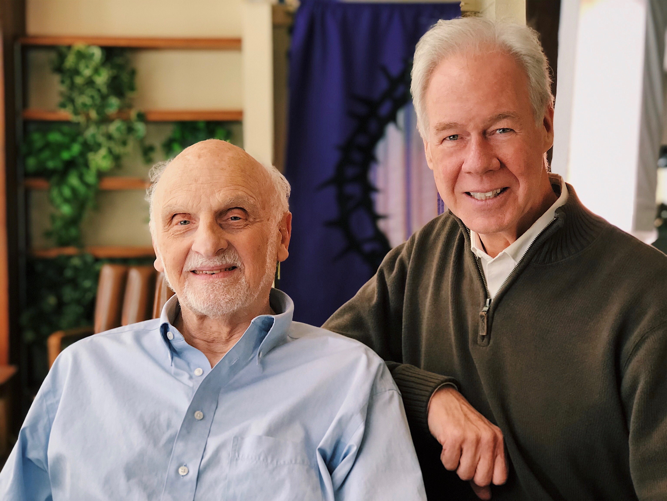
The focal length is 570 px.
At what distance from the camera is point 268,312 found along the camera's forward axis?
1.37 meters

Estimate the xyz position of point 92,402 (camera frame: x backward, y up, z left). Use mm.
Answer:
(-1201, -320, 508)

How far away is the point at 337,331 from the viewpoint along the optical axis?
1.51 m

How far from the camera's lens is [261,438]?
1.13 metres

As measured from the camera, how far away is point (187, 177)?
1258mm

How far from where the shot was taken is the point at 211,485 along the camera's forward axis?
112 cm

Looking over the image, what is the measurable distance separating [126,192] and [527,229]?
10.3 ft

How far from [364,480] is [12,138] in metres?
3.40

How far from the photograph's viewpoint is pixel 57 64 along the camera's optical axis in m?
3.54

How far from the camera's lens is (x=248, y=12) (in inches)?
130

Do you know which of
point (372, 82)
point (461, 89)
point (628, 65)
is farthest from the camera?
point (372, 82)

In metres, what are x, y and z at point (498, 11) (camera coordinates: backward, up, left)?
(-1.59, 0.66, -0.46)

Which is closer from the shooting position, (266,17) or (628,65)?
(628,65)

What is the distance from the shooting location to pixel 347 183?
326 cm

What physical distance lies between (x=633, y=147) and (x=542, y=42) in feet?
1.31

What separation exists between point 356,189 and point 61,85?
202 centimetres

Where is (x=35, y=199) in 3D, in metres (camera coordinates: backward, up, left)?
(-3.77, 0.34, 1.97)

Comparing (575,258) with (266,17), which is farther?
(266,17)

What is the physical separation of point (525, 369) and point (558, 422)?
12cm

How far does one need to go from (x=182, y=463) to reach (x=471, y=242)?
0.81 metres

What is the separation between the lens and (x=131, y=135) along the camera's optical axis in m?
3.57

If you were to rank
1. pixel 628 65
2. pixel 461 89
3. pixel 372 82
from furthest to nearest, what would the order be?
1. pixel 372 82
2. pixel 628 65
3. pixel 461 89

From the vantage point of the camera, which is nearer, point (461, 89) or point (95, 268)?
point (461, 89)
